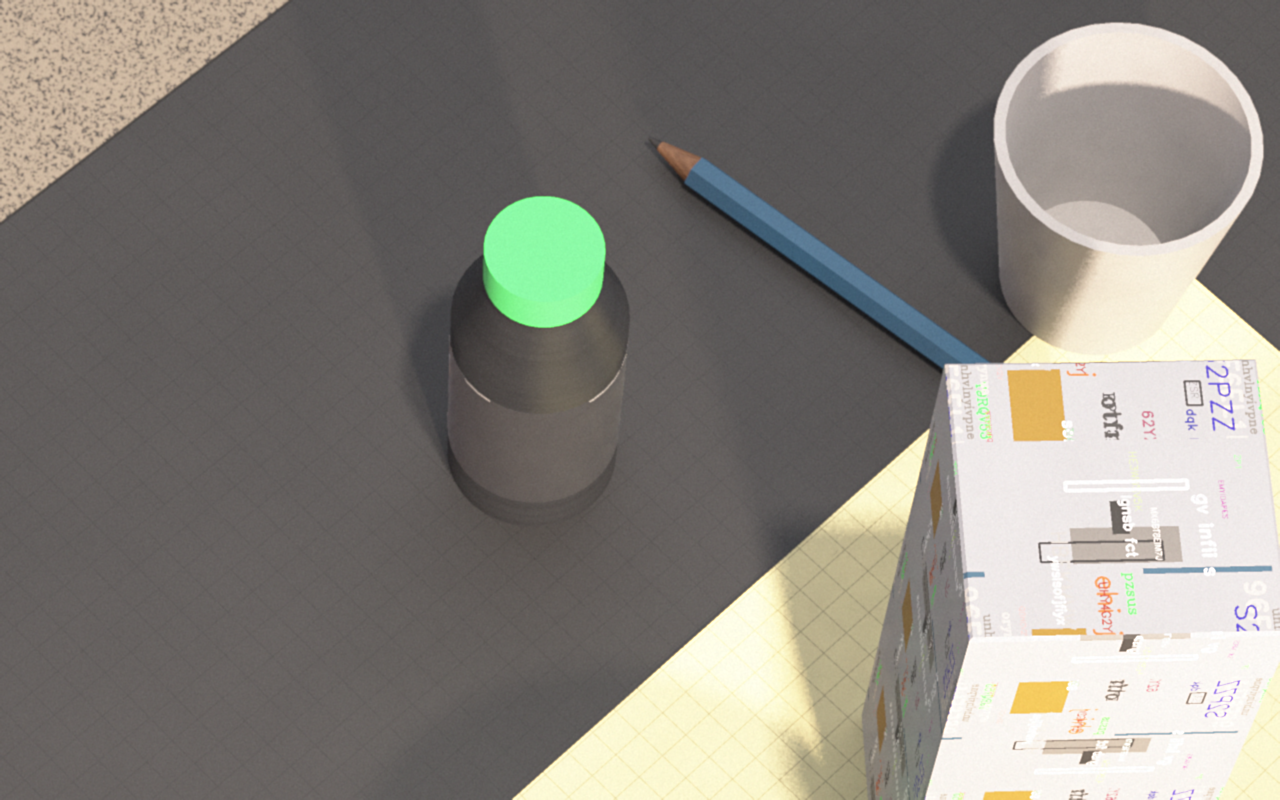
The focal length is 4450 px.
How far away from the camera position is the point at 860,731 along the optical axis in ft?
3.836

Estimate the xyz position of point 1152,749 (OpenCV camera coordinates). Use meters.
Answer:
(0.118, 0.080, 1.023)

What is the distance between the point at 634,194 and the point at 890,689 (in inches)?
7.77

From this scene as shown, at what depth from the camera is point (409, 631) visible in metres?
1.177

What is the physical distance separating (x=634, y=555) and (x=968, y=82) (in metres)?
0.178

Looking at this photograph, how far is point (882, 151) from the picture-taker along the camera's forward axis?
125.2 centimetres

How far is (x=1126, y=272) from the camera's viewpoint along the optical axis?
1164 millimetres

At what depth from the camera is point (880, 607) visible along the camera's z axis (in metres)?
1.186

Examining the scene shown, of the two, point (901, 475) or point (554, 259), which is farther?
point (901, 475)

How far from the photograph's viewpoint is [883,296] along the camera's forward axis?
1.219 metres

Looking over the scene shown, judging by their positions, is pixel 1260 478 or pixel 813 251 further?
pixel 813 251

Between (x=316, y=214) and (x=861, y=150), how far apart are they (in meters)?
0.154

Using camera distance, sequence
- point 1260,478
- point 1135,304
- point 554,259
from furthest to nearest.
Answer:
point 1135,304 > point 554,259 > point 1260,478

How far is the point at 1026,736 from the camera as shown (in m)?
1.012

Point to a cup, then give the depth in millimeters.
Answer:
(1116, 176), 1232 millimeters

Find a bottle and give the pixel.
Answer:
(537, 366)

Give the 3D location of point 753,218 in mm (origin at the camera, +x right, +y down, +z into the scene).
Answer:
(31, -50, 1230)

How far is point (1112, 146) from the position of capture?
1.223 m

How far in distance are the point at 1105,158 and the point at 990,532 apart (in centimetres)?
27.4
